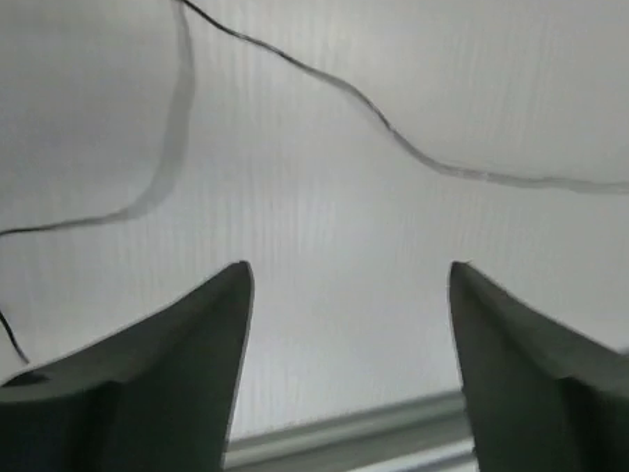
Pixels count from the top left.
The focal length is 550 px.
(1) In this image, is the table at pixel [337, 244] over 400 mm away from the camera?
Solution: No.
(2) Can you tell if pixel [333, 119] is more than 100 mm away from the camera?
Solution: Yes.
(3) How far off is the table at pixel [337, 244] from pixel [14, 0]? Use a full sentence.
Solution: Taking depth into account, pixel [14, 0] and the table at pixel [337, 244] are 150 mm apart.
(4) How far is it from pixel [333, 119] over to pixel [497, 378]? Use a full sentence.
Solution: Pixel [333, 119] and pixel [497, 378] sit about 149 mm from each other.
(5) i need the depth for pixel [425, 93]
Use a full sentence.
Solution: Pixel [425, 93] has a depth from the camera of 233 mm.
